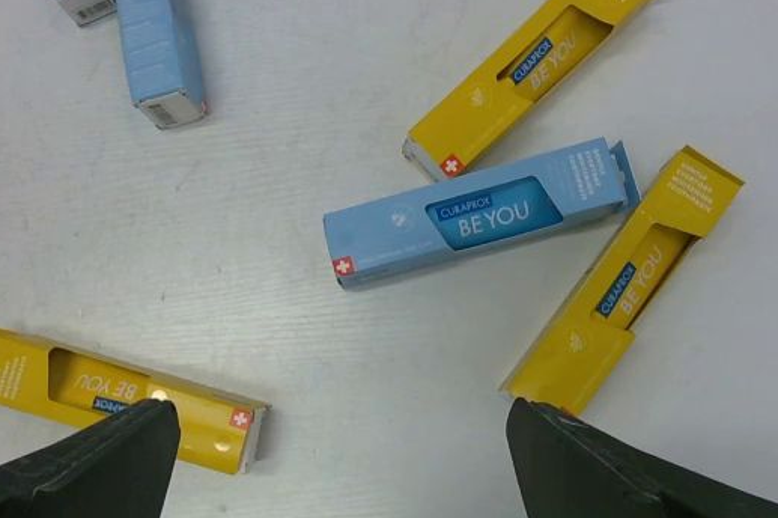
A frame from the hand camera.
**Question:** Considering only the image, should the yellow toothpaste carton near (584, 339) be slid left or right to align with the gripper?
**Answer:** Left

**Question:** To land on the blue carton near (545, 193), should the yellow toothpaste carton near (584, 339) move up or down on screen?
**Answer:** Up

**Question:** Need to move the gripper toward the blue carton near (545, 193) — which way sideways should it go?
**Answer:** Right

